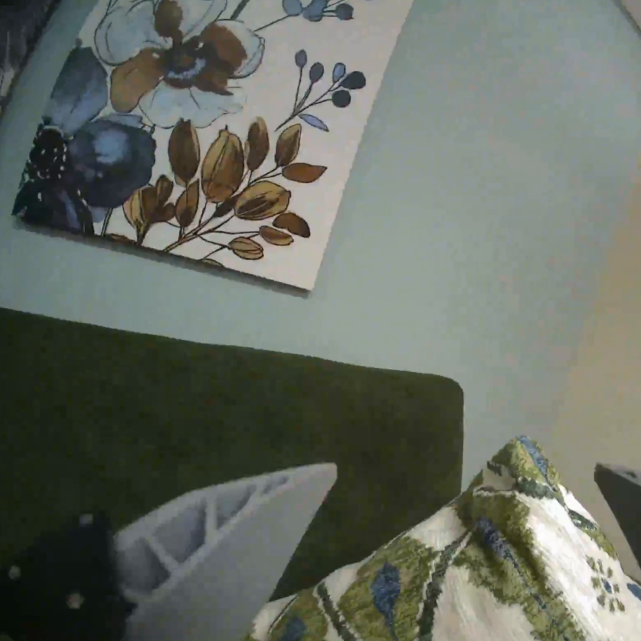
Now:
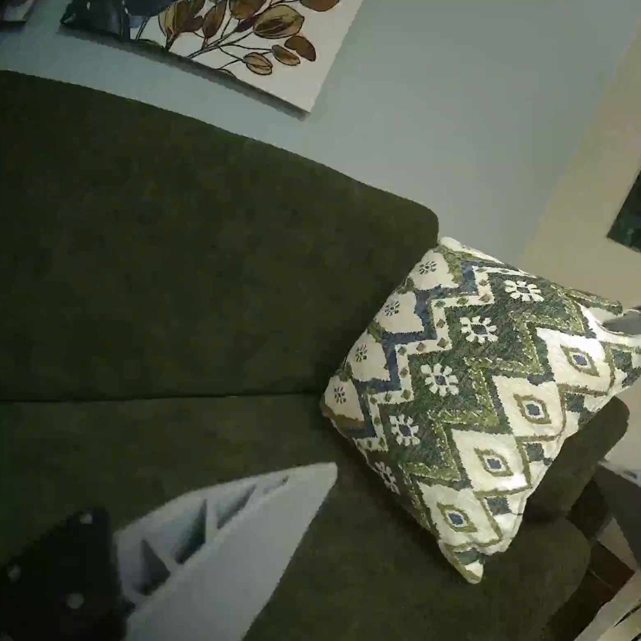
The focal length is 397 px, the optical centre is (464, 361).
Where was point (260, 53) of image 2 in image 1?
[246, 236]
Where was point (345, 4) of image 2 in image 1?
[333, 171]
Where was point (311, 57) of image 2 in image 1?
[305, 233]
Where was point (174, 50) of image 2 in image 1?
[147, 244]
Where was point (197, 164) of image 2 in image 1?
[154, 397]
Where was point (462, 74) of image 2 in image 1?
[472, 221]
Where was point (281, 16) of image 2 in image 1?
[264, 194]
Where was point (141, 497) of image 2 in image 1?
out of view
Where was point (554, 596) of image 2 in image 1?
out of view
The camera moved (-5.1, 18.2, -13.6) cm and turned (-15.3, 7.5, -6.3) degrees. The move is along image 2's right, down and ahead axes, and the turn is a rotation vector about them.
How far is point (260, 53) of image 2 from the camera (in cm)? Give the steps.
Same point in image 1: (246, 236)
Lens distortion: too large to triangulate
Depth ≈ 75.1 cm
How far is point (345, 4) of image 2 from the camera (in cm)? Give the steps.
Same point in image 1: (333, 171)
Lens distortion: too large to triangulate
Depth ≈ 79.7 cm
